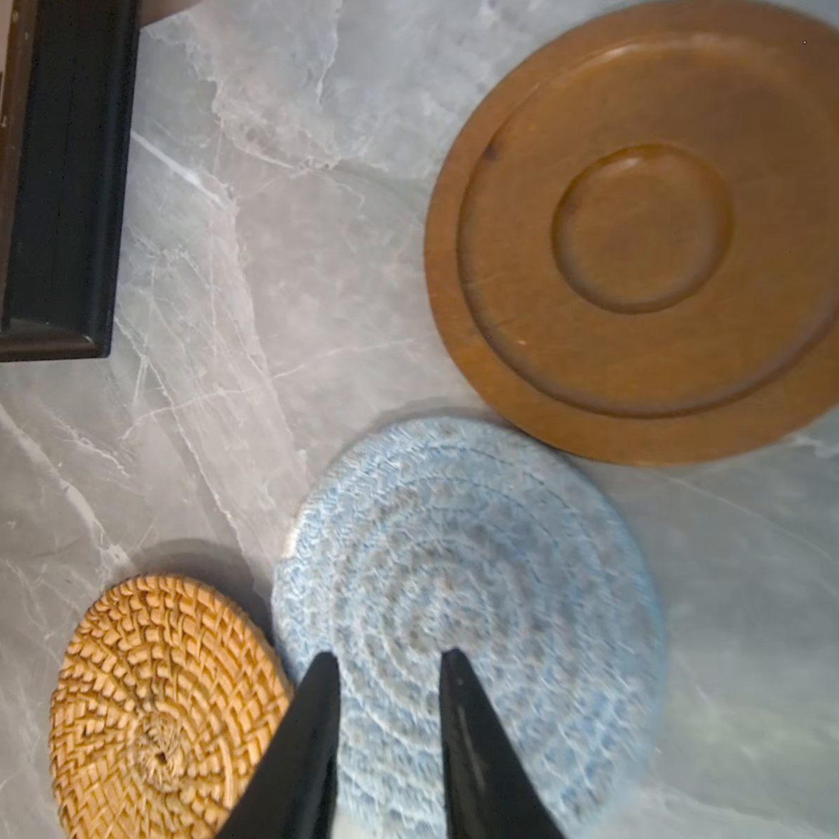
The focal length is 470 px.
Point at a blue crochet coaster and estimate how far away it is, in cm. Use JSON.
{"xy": [459, 595], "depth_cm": 12.9}
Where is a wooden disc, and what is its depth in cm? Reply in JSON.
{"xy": [677, 225], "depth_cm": 11.6}
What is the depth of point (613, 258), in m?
0.120
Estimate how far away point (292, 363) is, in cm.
15.5
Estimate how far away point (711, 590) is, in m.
0.111
